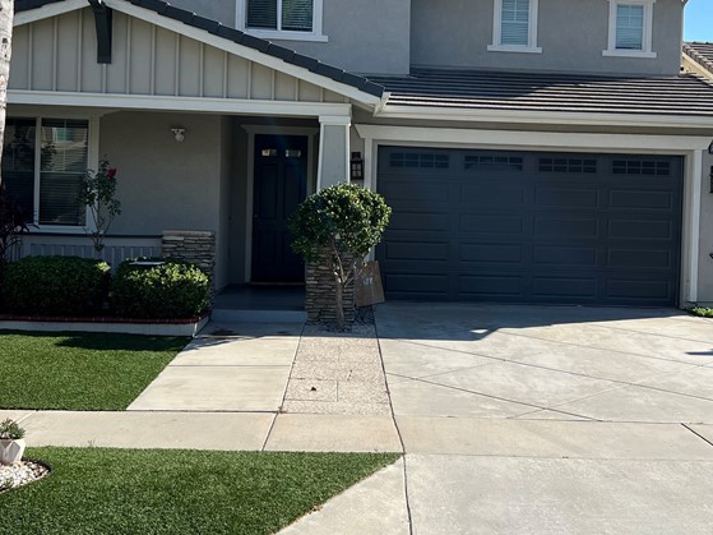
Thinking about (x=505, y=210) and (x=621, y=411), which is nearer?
(x=621, y=411)

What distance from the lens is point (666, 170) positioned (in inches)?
574

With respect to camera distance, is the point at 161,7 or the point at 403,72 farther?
the point at 403,72

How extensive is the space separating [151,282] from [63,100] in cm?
279

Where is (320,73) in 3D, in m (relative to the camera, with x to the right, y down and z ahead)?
(-0.48, -2.62, 11.91)

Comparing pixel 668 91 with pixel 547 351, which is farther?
pixel 668 91

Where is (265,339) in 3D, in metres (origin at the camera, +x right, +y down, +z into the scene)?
(-1.12, 0.89, 11.29)

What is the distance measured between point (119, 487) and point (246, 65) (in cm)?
745

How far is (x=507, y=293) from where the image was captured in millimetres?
14686

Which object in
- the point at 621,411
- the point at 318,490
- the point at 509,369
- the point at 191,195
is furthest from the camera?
the point at 191,195

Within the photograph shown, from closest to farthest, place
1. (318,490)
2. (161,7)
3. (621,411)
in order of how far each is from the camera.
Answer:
(318,490) → (621,411) → (161,7)

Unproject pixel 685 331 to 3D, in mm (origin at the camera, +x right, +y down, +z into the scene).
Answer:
(4724, 920, 12375)

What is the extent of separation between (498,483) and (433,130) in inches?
346

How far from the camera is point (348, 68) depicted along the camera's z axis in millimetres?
14884

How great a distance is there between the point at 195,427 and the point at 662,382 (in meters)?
4.98

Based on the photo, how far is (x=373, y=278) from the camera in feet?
45.5

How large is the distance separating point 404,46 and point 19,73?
6.15m

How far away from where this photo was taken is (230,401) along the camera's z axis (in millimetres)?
8282

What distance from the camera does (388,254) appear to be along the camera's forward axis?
14.6 meters

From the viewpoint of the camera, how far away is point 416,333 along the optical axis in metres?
11.7

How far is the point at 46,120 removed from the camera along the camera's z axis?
13.9 metres

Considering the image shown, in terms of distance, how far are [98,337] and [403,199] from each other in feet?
18.0

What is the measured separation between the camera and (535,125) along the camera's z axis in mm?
14078
